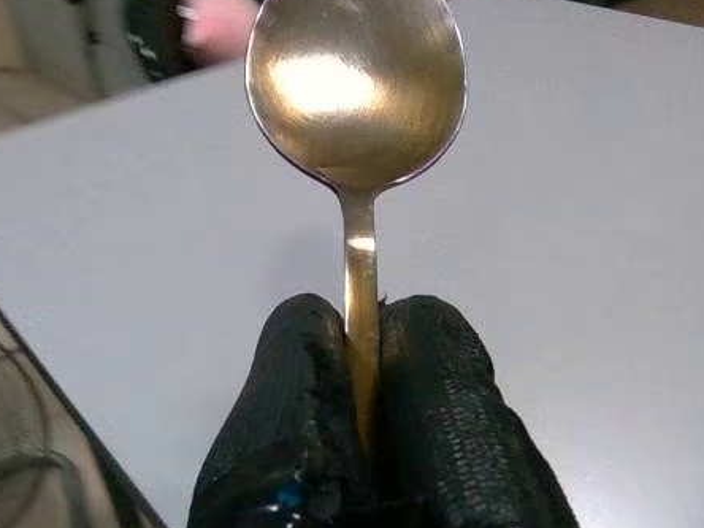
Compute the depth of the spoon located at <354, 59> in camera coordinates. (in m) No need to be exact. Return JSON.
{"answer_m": 0.12}
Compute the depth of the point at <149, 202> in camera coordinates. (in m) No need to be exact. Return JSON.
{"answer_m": 0.39}
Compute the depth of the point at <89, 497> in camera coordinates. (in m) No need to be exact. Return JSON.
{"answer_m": 0.89}
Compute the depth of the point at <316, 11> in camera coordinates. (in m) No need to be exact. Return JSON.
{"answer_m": 0.12}
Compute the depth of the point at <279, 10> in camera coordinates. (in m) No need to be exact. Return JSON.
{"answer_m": 0.12}
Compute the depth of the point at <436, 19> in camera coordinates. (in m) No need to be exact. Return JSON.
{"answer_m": 0.12}
